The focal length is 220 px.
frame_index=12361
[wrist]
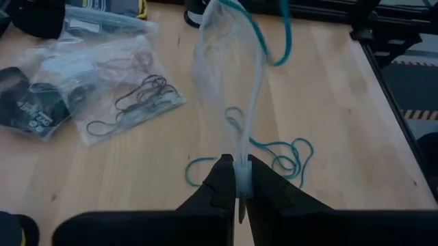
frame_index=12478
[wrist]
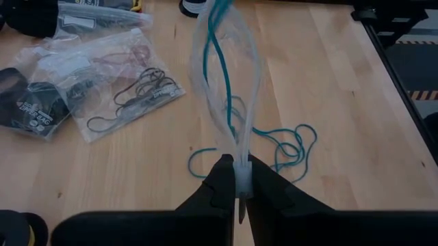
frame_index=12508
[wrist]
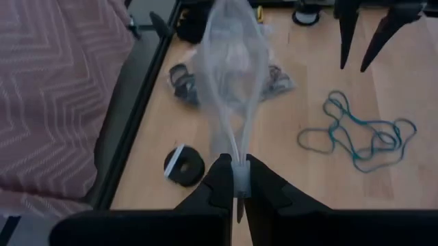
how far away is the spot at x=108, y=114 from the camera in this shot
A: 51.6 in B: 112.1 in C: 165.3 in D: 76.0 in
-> A
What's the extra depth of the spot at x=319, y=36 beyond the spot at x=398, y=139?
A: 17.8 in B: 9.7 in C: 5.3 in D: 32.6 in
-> C
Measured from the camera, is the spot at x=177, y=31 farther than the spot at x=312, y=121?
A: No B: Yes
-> B
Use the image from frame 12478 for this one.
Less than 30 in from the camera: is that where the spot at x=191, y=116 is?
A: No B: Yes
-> B
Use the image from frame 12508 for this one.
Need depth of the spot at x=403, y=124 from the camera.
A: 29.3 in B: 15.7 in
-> B
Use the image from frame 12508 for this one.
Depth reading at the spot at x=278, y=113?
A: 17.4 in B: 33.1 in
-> A
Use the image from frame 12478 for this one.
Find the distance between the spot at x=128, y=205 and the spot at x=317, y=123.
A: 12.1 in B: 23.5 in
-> A
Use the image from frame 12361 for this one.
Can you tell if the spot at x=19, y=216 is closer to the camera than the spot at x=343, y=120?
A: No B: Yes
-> B
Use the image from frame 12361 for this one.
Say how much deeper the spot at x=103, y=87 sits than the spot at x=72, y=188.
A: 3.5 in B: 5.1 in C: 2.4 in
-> C
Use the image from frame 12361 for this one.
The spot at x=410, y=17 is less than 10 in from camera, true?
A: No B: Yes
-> A
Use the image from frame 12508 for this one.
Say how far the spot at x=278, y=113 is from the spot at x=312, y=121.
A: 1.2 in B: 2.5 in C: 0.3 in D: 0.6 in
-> B
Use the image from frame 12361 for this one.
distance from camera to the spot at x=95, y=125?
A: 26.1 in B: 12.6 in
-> B
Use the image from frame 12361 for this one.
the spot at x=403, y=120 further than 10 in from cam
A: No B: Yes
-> B
